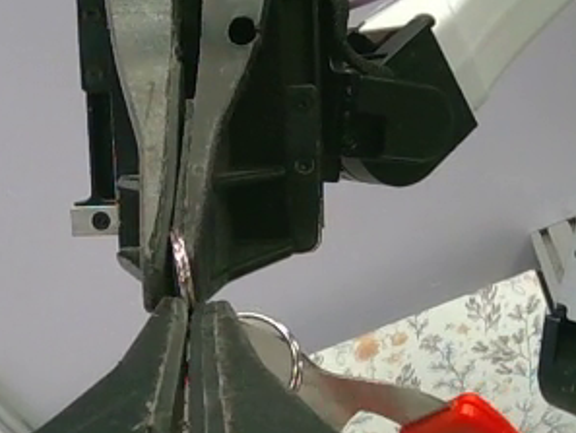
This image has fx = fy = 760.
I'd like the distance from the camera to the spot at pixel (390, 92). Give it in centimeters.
Around 31.2 cm
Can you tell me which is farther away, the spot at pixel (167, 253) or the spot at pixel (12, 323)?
The spot at pixel (12, 323)
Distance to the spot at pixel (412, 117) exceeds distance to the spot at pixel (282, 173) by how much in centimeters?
Around 10.3 cm
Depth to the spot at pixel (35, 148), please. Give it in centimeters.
Around 80.6 cm
